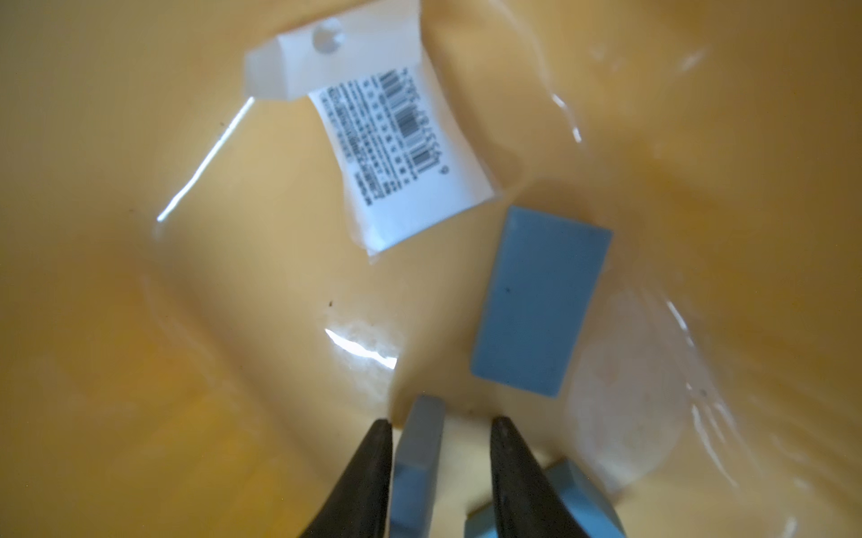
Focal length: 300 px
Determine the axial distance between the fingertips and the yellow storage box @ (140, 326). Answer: 1.4 centimetres
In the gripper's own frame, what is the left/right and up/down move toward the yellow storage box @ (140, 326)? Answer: 9.3 centimetres to the left, 3.0 centimetres up
